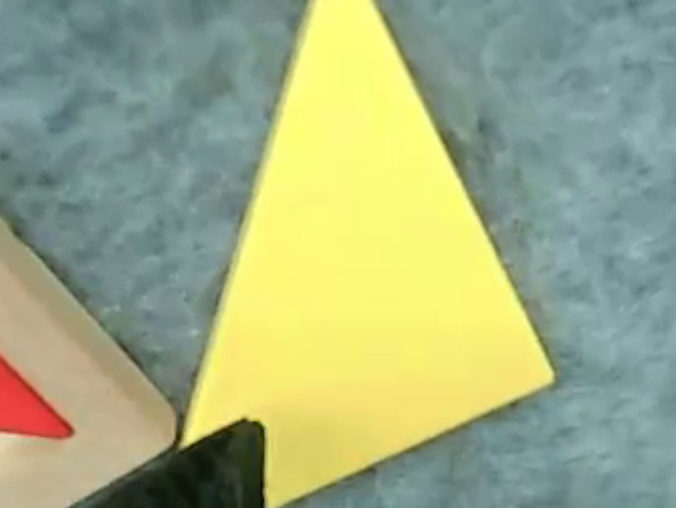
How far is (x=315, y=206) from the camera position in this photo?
118 millimetres

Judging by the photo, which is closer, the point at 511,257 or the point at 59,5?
the point at 59,5

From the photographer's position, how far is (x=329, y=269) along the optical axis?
0.121 m

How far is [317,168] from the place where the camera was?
11.6 centimetres

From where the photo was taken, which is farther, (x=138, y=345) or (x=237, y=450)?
(x=138, y=345)

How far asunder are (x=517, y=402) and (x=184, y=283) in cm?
5.5

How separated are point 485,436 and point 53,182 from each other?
0.076 metres

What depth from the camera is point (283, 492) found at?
0.450 ft

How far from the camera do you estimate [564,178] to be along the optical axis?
125 mm

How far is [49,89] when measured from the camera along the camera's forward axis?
114mm

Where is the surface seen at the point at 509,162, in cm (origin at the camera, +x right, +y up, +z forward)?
(2.3, 1.2, 12.4)

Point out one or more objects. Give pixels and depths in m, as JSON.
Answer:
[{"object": "yellow triangle", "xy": [362, 257], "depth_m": 0.121}]

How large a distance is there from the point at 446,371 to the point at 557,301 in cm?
2.0

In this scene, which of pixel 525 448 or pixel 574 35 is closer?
pixel 574 35

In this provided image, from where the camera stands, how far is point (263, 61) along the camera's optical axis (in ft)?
0.376

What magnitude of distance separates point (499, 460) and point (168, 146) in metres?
0.073

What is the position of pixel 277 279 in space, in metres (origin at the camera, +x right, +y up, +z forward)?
(-0.008, -0.003, 0.122)

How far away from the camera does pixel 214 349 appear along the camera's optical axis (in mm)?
127
